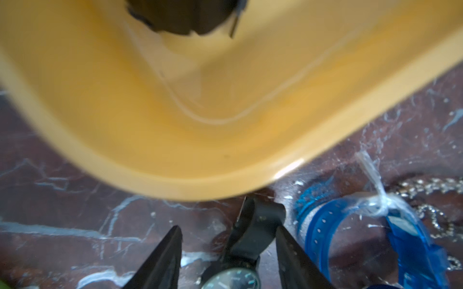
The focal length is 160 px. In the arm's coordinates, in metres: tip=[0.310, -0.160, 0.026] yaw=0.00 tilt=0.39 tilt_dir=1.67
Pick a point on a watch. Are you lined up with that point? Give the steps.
Watch: at (230, 273)
Where the gripper would land: (231, 220)
Offset right in the image ~ 0.000 m
Offset up in the image ~ -0.020 m
Image right, in the arm's axes = (cos(yaw), sin(yaw)) = (cos(0.00), sin(0.00)) = (1.000, 0.000)
Image up, in the arm's axes = (-sin(yaw), cos(yaw)) = (0.000, 1.000)
Move = offset right * image right + offset up * image up = 0.000 * (1.000, 0.000) + (-0.020) * (0.000, 1.000) = (0.000, -0.020) m
Goal = tip + move = (0.310, -0.160) + (0.000, -0.020) = (0.310, -0.180) m
Length of the move = sqrt(0.000**2 + (-0.020)**2) = 0.02000 m
Lined up (within 0.02 m)? 0.02000 >= 0.02, so no
